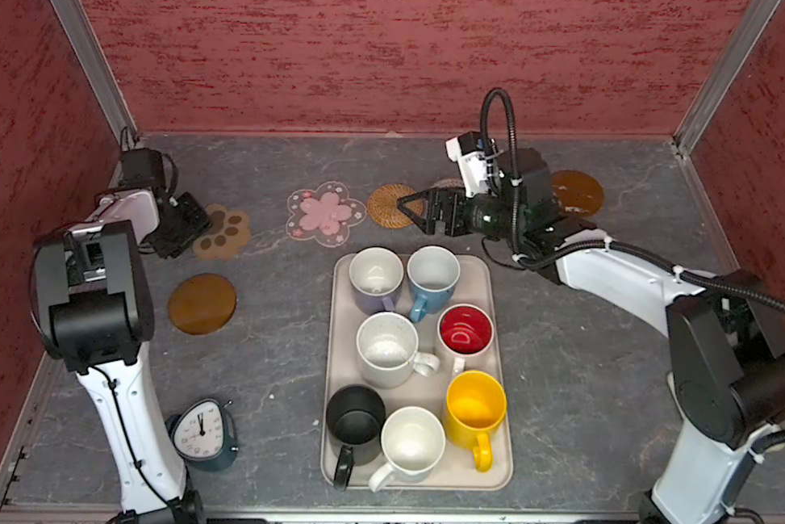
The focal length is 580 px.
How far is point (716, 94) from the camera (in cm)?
115.8
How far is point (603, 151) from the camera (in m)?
1.225
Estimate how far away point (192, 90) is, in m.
1.188
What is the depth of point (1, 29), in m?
0.862
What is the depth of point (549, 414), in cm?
87.9
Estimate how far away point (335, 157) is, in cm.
121.6
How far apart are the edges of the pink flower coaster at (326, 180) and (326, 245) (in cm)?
14.1
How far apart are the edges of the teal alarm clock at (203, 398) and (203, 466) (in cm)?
8.8
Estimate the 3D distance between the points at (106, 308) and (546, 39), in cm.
85.9
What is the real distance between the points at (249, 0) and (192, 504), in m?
0.776
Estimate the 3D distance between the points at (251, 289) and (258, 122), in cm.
39.9
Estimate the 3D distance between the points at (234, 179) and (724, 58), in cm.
96.3
